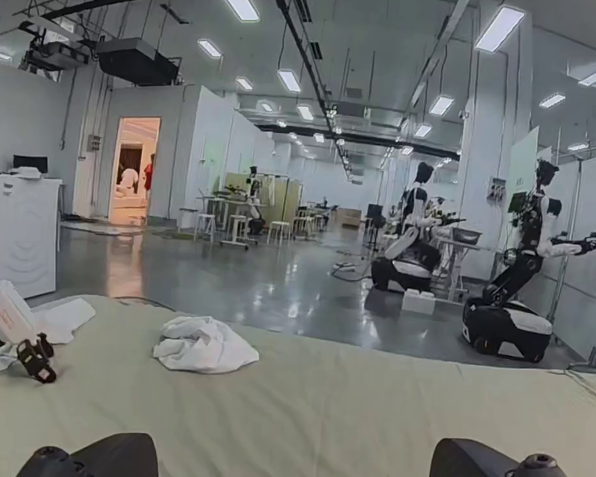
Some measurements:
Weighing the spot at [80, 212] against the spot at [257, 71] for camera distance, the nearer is the spot at [80, 212].
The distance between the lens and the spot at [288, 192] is 22.8 feet.
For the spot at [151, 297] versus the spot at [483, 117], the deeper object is the spot at [483, 117].
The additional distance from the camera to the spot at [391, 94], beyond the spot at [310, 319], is 15.1 feet.
